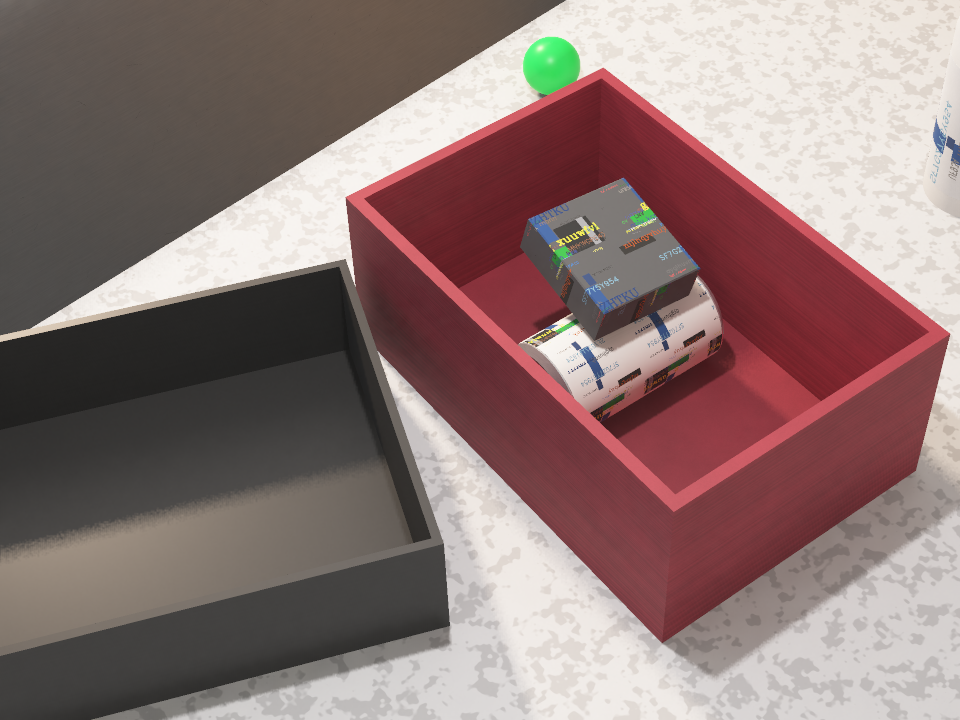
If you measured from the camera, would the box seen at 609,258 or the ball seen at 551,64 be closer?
Comparing the box seen at 609,258 with the ball seen at 551,64, the nearer to the camera is the box.
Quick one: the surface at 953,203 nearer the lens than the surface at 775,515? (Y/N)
N
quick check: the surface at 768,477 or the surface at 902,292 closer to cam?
Between the surface at 768,477 and the surface at 902,292, the one closer to the camera is the surface at 768,477.
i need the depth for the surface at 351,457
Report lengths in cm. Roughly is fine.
Measured from the camera, the surface at 351,457 is 105 cm away.
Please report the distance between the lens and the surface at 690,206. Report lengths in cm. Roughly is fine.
The surface at 690,206 lies at roughly 109 cm from the camera.
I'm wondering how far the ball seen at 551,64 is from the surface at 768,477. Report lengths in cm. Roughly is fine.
The straight-line distance between the surface at 768,477 and the ball seen at 551,64 is 45 cm.
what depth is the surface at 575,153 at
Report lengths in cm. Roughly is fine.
The distance between the lens and the surface at 575,153 is 114 cm.
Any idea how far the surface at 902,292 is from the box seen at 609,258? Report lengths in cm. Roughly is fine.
Measured in 3D, the distance from the surface at 902,292 to the box seen at 609,258 is 24 cm.
